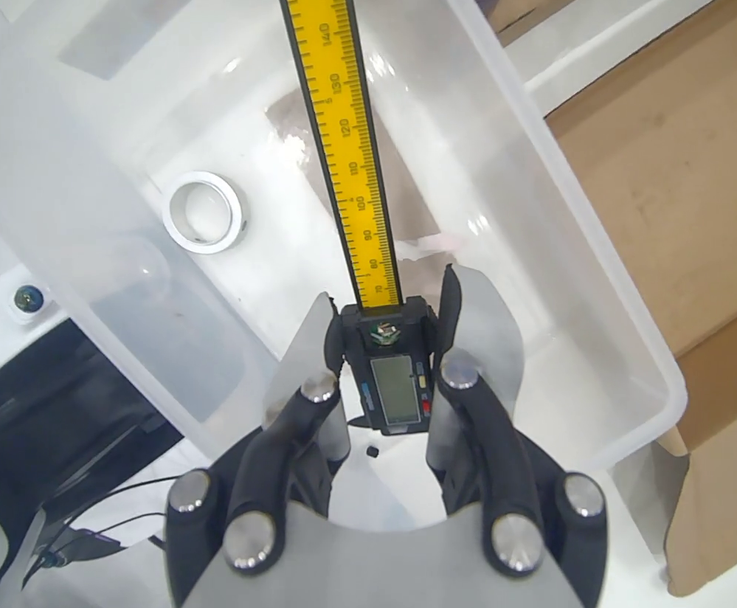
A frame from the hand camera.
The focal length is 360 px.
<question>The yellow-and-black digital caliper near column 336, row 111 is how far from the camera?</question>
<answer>The yellow-and-black digital caliper near column 336, row 111 sits about 8.6 cm away.</answer>
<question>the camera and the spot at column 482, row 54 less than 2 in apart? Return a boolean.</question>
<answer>false</answer>
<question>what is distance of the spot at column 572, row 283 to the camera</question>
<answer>Somewhere near 17.3 cm.</answer>
